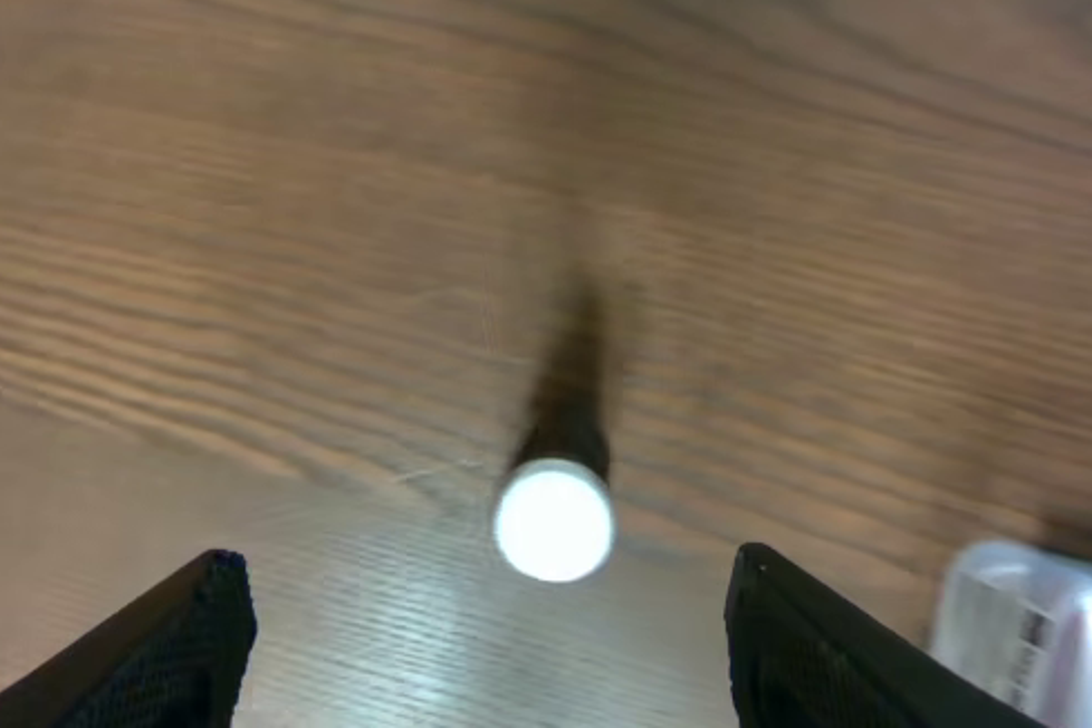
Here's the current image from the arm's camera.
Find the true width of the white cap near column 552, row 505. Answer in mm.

Probably around 30 mm.

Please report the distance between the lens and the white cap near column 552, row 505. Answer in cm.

I'd estimate 19.0 cm.

